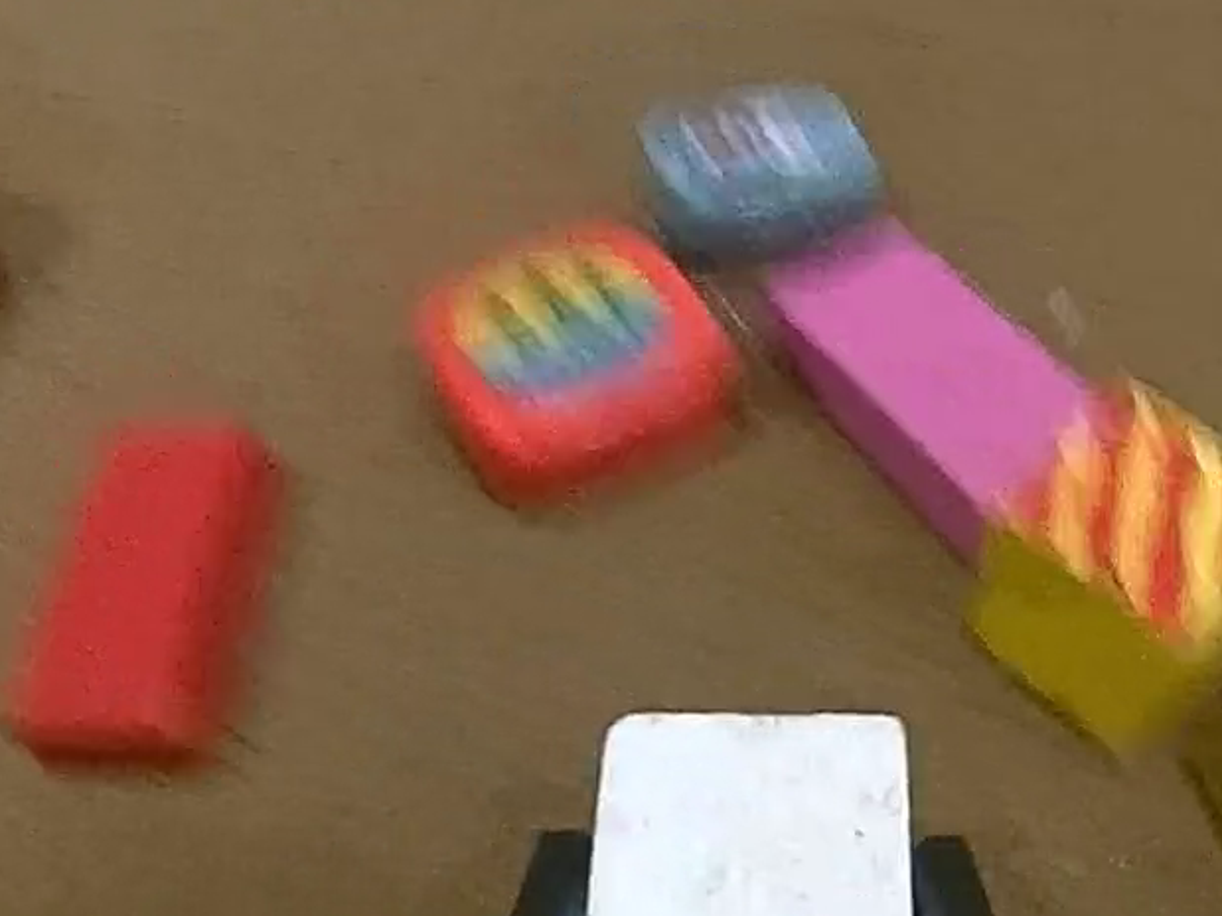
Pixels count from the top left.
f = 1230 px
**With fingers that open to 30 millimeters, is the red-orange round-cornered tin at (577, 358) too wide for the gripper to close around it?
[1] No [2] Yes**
[2]

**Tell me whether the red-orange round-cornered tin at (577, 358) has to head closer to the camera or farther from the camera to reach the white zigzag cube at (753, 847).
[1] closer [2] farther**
[1]

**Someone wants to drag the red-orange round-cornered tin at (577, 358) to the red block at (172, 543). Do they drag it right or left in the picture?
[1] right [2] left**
[2]

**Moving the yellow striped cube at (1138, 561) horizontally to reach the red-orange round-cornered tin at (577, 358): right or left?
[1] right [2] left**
[2]

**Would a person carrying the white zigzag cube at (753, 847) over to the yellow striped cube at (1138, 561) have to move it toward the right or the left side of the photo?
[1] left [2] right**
[2]

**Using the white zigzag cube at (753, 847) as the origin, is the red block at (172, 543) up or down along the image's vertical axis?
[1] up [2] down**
[1]

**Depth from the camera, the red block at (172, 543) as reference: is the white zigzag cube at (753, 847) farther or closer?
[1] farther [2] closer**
[2]

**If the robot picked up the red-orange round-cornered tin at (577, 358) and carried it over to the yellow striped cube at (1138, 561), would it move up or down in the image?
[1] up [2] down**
[2]

